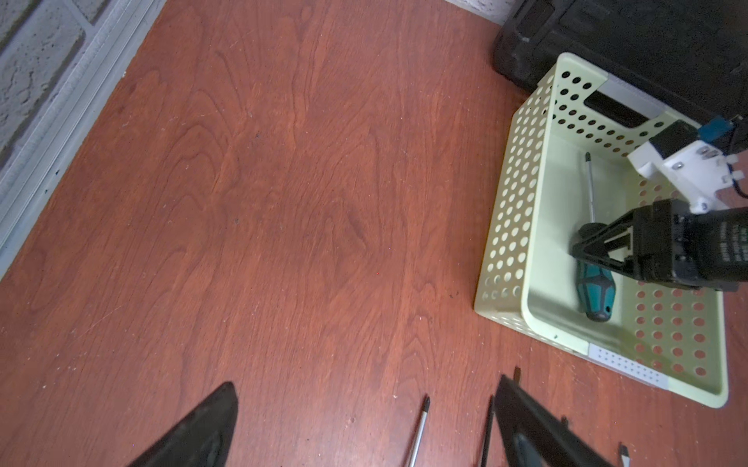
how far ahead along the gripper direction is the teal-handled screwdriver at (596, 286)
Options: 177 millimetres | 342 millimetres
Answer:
177 millimetres
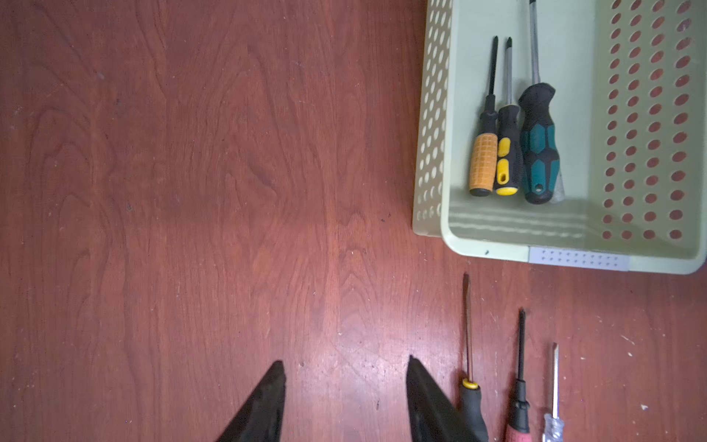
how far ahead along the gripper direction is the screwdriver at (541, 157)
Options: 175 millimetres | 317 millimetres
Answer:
175 millimetres
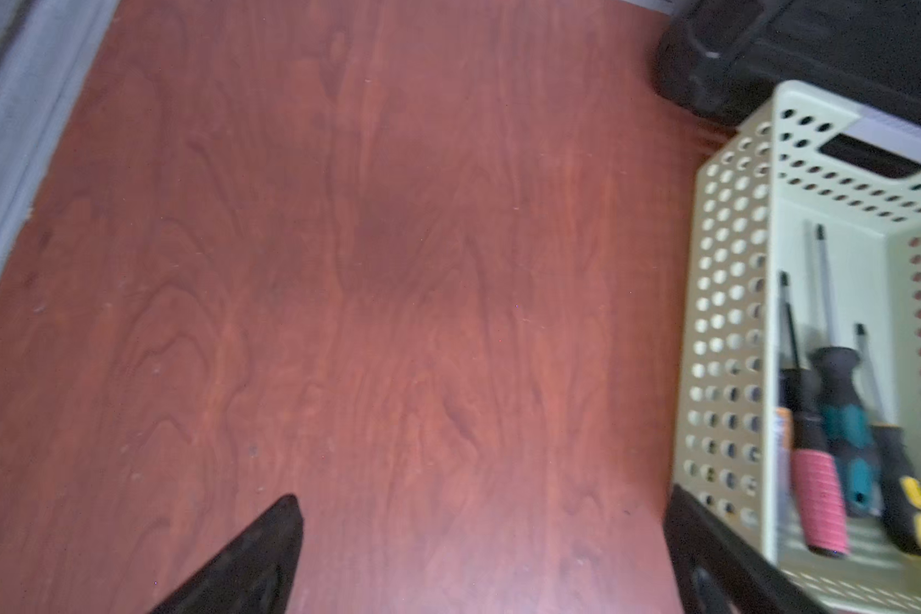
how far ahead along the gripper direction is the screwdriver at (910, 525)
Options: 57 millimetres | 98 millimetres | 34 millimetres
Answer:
98 millimetres
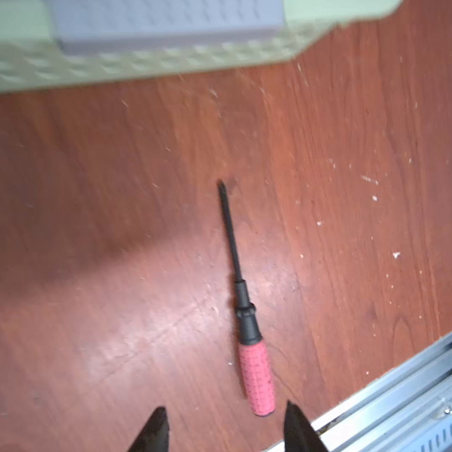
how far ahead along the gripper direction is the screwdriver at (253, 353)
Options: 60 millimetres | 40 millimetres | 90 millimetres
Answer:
90 millimetres
